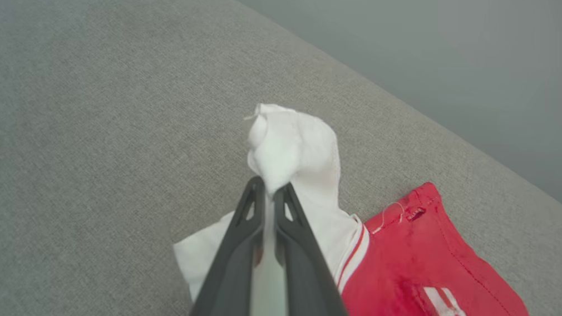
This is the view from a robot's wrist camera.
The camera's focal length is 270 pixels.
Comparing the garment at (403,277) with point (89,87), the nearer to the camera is the garment at (403,277).
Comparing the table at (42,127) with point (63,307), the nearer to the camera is point (63,307).
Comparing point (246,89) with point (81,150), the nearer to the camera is point (81,150).
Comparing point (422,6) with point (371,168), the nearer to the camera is point (371,168).
